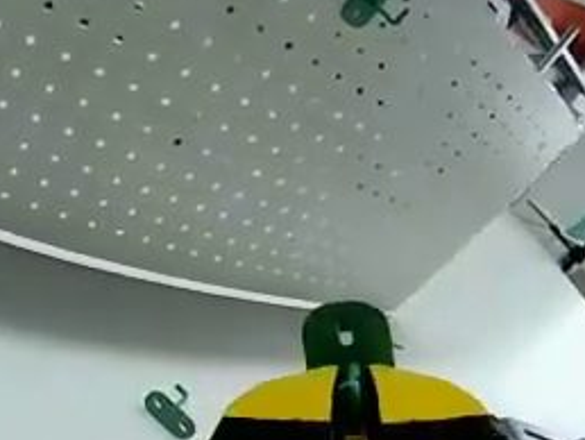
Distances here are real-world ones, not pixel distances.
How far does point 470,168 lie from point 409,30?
0.208m

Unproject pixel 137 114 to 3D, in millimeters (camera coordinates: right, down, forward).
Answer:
(-108, -69, 314)

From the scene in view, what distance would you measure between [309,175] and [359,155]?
0.048m

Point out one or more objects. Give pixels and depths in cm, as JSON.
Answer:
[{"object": "spare green hook", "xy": [168, 409], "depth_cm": 33.3}, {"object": "white perforated mounting plate", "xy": [71, 35], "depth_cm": 25.6}, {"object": "green hook assembly", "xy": [348, 339], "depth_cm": 12.9}]

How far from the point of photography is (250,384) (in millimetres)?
430

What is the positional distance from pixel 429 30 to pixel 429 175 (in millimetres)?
171

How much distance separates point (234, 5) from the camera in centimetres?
27.8

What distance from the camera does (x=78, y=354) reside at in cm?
33.6

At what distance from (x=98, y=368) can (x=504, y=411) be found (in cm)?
60.3

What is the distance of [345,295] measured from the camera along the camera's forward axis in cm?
58.9

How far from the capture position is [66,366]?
322 mm

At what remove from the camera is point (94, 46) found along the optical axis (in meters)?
0.268

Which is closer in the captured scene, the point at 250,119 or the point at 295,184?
the point at 250,119

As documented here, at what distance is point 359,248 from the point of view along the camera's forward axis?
0.521m

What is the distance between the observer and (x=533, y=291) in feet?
4.202

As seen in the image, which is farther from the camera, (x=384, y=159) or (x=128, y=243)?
(x=384, y=159)

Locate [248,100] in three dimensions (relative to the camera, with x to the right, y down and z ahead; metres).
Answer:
(-0.033, -0.084, 0.336)

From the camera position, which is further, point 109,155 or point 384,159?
point 384,159
